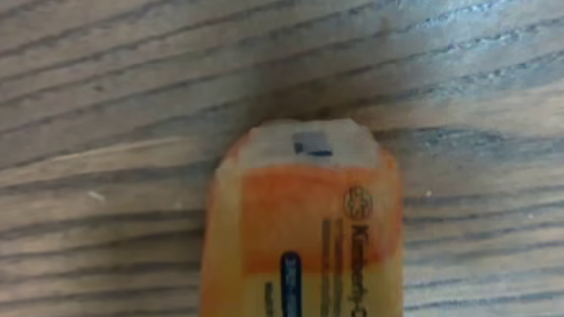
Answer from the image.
Q1. What's the depth to the point at <499, 278>?
A1. 116mm.

Q2. What's the depth to the point at <22, 268>?
A2. 132mm.

Q3. What's the depth to the point at <545, 38>?
A3. 107mm.

